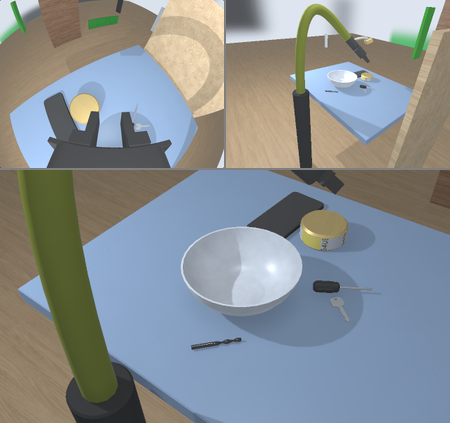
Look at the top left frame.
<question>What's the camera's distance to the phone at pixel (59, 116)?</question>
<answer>Approx. 8.4 inches.</answer>
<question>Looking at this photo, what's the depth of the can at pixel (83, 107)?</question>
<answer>Approx. 8.4 inches.</answer>
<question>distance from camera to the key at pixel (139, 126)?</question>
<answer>Approx. 9.4 inches.</answer>
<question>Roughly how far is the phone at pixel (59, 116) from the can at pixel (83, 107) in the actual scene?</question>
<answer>Approx. 3.5 inches.</answer>
